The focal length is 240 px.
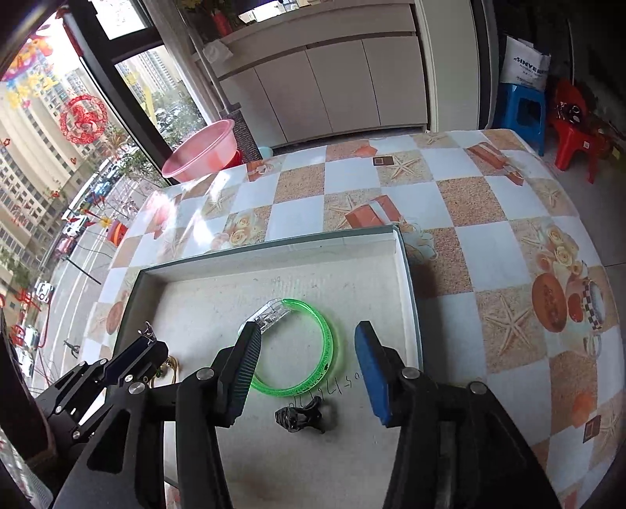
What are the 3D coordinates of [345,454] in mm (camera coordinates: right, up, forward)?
(26, -124, 123)

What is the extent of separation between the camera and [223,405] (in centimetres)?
6.6

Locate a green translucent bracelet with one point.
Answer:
[313,352]

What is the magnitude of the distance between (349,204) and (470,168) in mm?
158

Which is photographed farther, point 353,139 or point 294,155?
point 353,139

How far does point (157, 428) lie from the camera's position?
0.185 feet

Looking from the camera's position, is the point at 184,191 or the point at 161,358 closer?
the point at 161,358

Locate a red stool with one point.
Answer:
(575, 133)

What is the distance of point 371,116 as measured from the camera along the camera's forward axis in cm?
114.1

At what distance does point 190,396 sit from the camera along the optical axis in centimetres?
6.3

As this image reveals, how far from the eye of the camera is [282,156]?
0.344m

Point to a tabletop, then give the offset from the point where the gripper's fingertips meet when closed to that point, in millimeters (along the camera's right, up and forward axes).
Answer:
[470,196], offset (167, 110, 69)

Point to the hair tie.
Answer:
[173, 366]

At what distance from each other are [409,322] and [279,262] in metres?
0.121

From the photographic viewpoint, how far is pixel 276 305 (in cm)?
18.9

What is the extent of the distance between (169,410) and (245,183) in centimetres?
32.3

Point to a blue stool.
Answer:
(522, 112)

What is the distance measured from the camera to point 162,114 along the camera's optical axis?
3.005ft

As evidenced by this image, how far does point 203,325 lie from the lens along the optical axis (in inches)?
8.41

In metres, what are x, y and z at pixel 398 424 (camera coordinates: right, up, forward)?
(0.031, -0.053, 0.064)

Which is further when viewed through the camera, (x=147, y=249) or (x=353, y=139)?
(x=353, y=139)

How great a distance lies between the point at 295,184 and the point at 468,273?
0.220 metres
